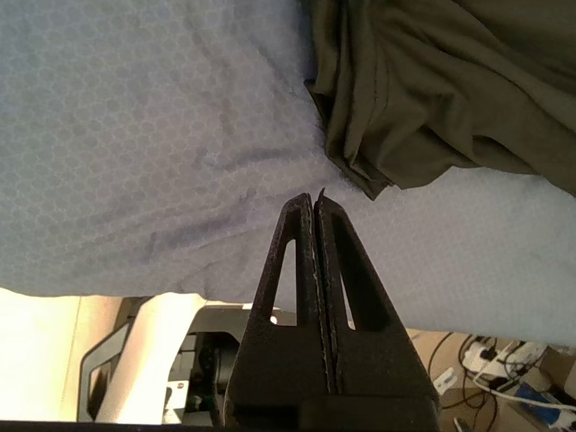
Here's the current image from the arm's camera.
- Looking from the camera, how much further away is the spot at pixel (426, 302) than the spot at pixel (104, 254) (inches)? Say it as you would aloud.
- Four inches.
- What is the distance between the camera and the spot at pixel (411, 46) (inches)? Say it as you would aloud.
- Nine inches.
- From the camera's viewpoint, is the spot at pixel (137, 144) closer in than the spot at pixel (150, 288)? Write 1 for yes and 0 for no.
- 1
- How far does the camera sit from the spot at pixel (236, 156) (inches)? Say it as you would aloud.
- Nine inches.
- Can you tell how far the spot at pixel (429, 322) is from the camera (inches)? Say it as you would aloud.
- Fifteen inches.
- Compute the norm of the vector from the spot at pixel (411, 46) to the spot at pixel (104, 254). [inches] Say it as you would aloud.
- Nine inches.
